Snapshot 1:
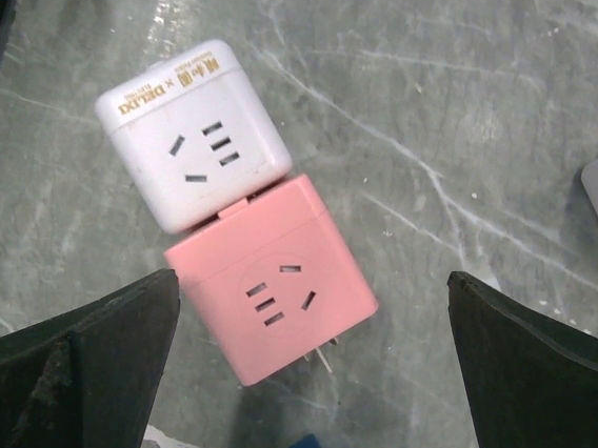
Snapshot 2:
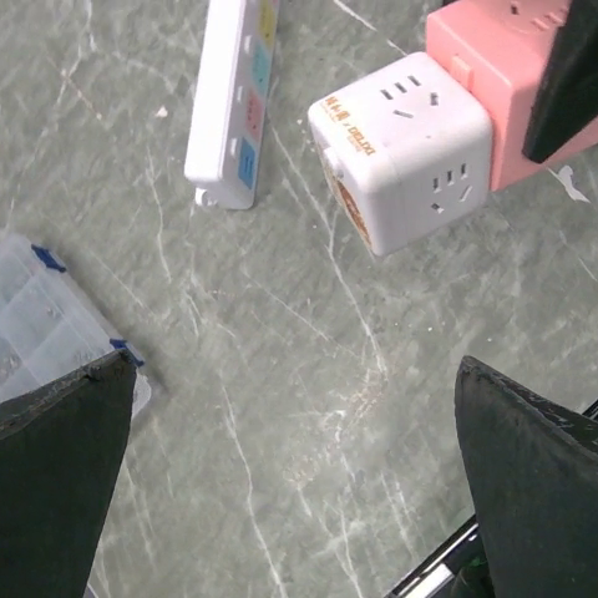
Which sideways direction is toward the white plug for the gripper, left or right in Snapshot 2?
right

